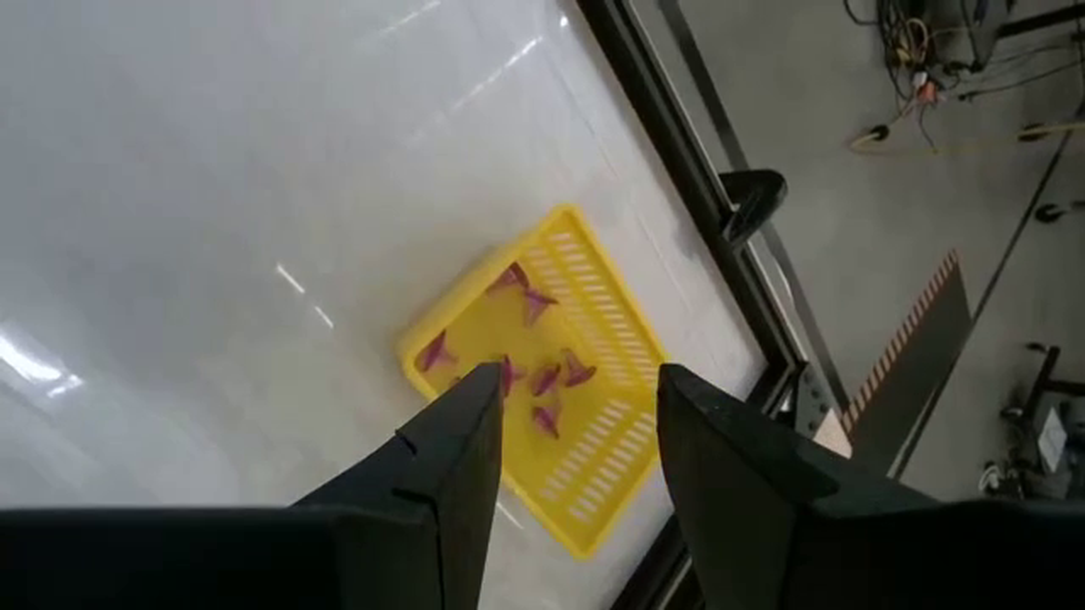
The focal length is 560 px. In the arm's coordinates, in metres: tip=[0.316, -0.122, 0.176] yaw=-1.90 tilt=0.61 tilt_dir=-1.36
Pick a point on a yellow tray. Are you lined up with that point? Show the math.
Yellow tray: pixel (573, 473)
Spot straight below the gripper: (364, 319)
Error right in the image ≈ 0.117 m
Error up in the image ≈ -0.096 m
Image right, in the arm's axes = (cos(yaw), sin(yaw)) = (cos(-1.90), sin(-1.90)) = (-0.323, -0.946)
Image up, in the arm's axes = (-sin(yaw), cos(yaw)) = (0.946, -0.323)
Move = error right · image right + error up · image up = 0.117 · (-0.323, -0.946) + (-0.096) · (0.946, -0.323) = (-0.129, -0.080) m
New position = tip + move = (0.316, -0.122) + (-0.129, -0.080) = (0.187, -0.202) m
Length of the move = √((-0.129)² + (-0.080)²) = 0.152 m
Lined up (within 0.02 m)? 0.152 ≥ 0.02, so no
